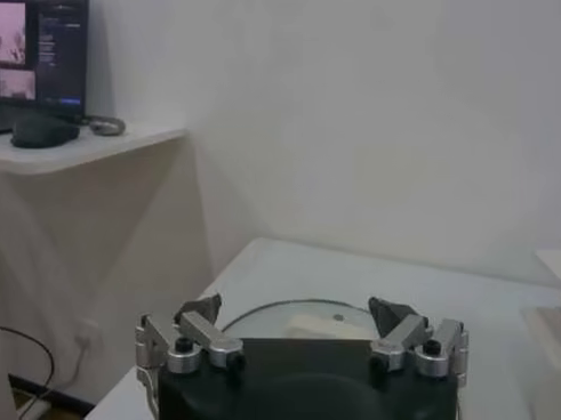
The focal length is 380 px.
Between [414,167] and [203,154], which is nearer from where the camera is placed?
[414,167]

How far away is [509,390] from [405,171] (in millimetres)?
358

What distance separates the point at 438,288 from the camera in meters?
0.601

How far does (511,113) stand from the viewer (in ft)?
1.881

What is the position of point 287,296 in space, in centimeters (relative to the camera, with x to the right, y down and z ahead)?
(1.0, 12.9, 56.5)

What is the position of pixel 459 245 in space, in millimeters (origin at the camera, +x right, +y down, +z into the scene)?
(311, 62, 649)

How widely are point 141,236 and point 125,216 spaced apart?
5.9 cm

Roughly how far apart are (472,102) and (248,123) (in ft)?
1.241

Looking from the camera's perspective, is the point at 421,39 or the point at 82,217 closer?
the point at 421,39

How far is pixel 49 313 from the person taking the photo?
1.049 meters

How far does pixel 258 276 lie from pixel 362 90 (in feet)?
1.158

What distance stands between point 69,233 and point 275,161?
58.0 cm

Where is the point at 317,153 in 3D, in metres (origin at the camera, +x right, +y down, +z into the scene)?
(0.066, -0.102, 0.683)

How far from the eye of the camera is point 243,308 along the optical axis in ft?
1.738

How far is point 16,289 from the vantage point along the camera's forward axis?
106.4 cm

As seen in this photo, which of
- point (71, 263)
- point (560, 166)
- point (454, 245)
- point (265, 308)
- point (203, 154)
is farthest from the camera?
point (71, 263)

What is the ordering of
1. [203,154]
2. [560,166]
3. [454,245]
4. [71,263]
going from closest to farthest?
1. [560,166]
2. [454,245]
3. [203,154]
4. [71,263]

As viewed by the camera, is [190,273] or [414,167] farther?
[190,273]

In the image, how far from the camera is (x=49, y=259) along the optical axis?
981 millimetres

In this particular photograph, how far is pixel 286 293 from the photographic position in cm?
57.1

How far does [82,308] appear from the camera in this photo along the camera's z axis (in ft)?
3.272

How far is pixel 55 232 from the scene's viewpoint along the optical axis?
0.943 m

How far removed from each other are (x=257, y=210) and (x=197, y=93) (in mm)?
253
